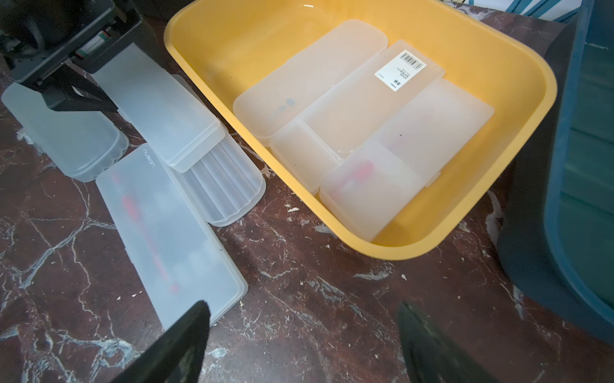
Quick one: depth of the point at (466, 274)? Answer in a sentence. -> In this image, the depth of the point at (466, 274) is roughly 20.3 centimeters.
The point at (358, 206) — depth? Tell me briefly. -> The scene depth at the point at (358, 206) is 20.2 centimeters.
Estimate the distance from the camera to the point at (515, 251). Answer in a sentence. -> In this image, the depth of the point at (515, 251) is roughly 17.2 centimeters.
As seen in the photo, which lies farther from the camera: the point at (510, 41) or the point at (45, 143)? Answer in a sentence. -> Of the point at (510, 41) and the point at (45, 143), the more remote from the camera is the point at (45, 143).
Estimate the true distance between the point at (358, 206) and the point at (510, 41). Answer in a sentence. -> A straight line from the point at (358, 206) to the point at (510, 41) would be 20.6 centimeters long.
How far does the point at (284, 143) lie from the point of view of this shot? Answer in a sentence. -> The z-distance from the camera to the point at (284, 143) is 23.2 centimeters.
